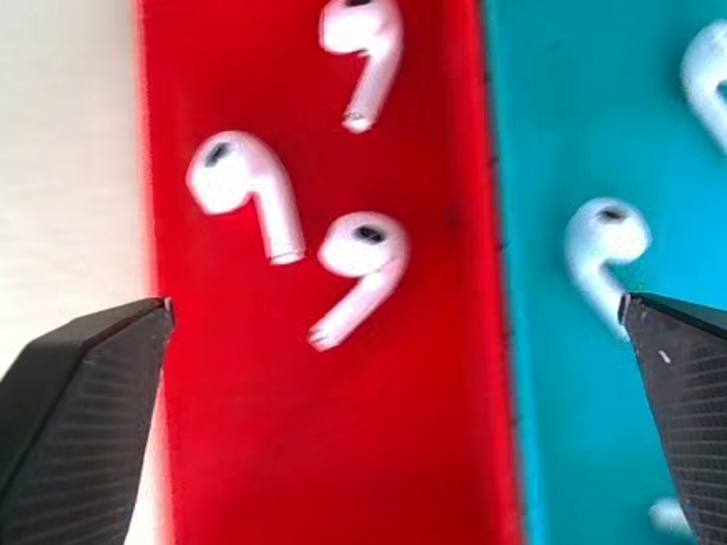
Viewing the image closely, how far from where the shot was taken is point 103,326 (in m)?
0.08

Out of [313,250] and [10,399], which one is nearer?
[10,399]

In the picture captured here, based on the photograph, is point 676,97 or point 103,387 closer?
point 103,387

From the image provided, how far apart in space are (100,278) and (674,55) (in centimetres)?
18.7

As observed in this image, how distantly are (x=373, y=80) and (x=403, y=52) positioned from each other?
1.7 centimetres

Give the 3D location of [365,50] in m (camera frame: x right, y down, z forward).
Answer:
(0.000, -0.067, 0.197)

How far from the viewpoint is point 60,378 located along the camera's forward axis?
6.8 cm

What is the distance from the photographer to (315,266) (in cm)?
19.2

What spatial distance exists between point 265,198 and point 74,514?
12.8cm

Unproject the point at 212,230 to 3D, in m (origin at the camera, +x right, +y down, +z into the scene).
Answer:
(-0.044, -0.013, 0.193)

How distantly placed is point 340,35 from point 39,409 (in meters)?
0.15

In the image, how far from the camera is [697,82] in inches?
7.54

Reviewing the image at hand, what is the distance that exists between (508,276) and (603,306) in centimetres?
2.8

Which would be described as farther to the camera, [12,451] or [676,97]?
[676,97]

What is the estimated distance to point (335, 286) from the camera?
191mm

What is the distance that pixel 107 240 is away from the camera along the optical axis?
193mm

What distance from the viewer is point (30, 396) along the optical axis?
6.6 centimetres

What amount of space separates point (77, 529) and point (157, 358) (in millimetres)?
33

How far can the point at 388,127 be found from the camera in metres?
0.20

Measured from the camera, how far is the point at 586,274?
0.604ft

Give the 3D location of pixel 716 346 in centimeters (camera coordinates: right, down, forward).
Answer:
(4.1, 0.9, 7.6)
